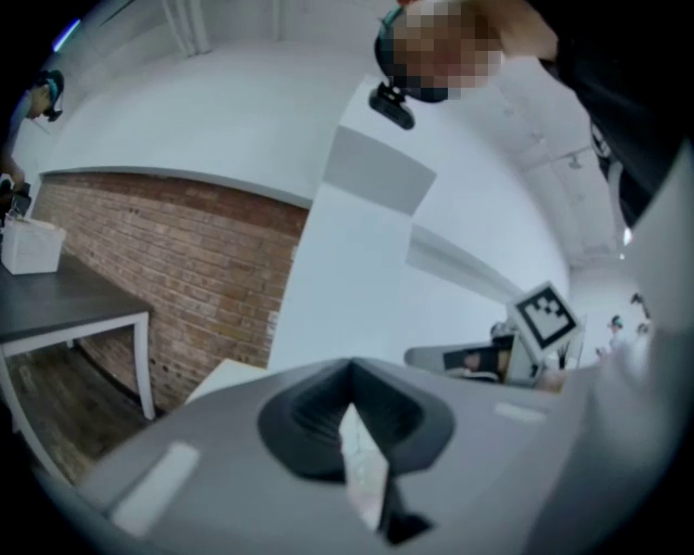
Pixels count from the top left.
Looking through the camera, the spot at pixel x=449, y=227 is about seventy-four centimetres away.
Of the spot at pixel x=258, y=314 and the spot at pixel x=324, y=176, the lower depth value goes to the spot at pixel x=324, y=176.
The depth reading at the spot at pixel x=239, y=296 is sixty-three centimetres.
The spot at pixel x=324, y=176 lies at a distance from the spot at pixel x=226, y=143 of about fifty-one centimetres.
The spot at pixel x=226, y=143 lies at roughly fifty centimetres from the camera.
